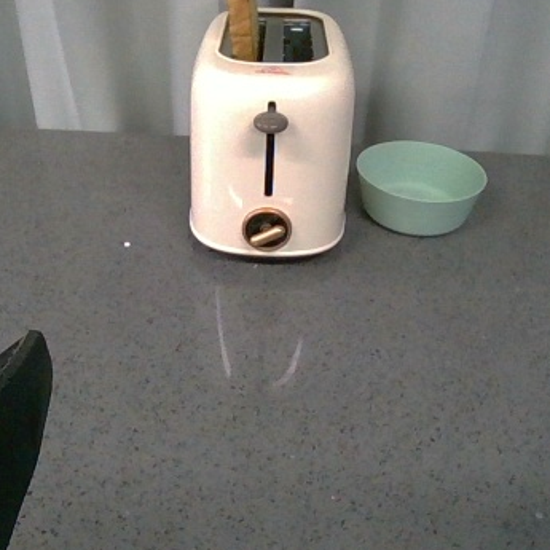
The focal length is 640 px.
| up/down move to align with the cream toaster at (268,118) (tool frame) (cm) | 9.1 down |
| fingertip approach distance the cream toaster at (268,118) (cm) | 34.8 |
